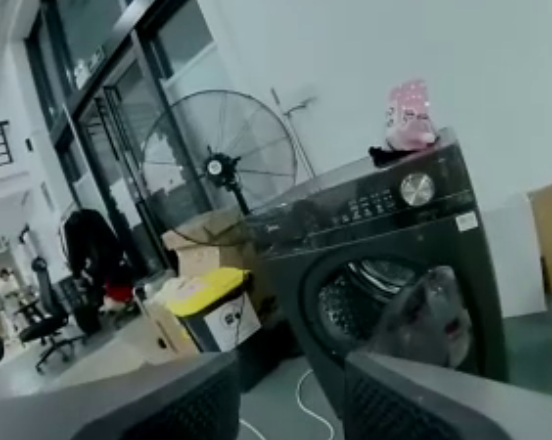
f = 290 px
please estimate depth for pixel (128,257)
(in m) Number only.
3.41

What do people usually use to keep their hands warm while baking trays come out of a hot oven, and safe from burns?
Oven mitts

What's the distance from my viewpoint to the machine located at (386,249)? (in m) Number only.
0.64

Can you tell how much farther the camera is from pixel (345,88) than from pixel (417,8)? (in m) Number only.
0.29

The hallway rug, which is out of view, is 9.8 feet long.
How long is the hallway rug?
9.8 feet

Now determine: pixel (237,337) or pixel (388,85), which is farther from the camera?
pixel (237,337)

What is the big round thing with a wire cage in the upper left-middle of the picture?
A large fan

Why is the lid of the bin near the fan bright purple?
The lid isn't purple; it's yellow.

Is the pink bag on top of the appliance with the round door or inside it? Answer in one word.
On

